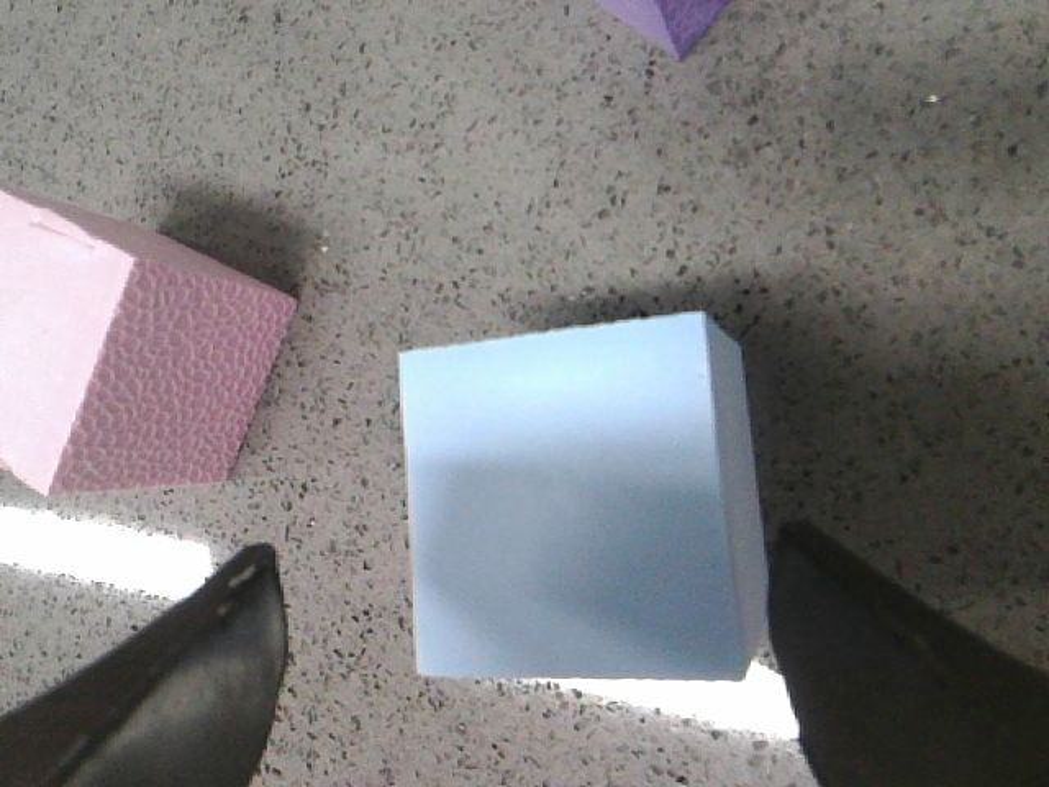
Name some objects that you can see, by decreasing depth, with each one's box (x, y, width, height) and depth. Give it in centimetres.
pink block: [0, 187, 295, 307]; 19.2 cm
light blue block: [400, 313, 367, 366]; 13.9 cm

